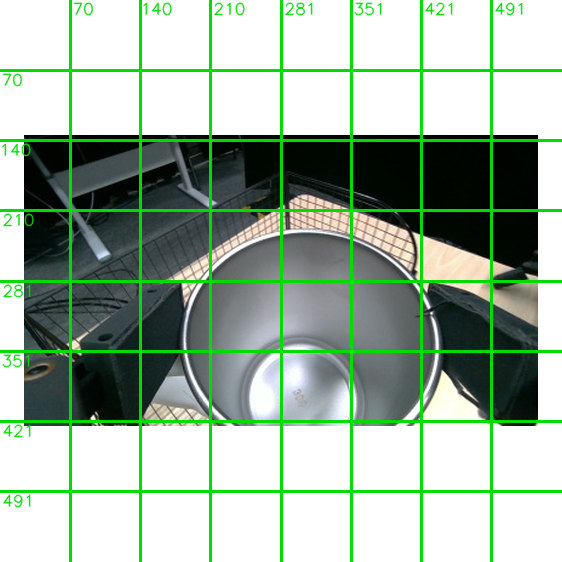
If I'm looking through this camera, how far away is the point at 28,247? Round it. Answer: Around 148 centimetres.
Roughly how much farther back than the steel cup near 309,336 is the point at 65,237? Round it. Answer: Around 152 centimetres.
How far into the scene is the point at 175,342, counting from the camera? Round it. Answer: Around 9 centimetres.
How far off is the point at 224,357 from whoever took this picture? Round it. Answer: Around 10 centimetres.
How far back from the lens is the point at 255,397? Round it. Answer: Around 11 centimetres.
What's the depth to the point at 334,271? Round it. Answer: Around 12 centimetres.
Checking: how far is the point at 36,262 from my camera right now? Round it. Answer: Around 150 centimetres.
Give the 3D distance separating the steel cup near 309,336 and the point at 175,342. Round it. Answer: Around 7 centimetres.
